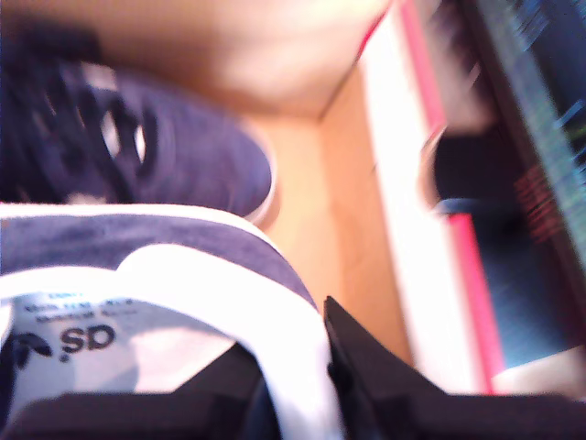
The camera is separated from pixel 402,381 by 8 cm.
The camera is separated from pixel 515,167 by 21 cm.
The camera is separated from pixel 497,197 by 20 cm.
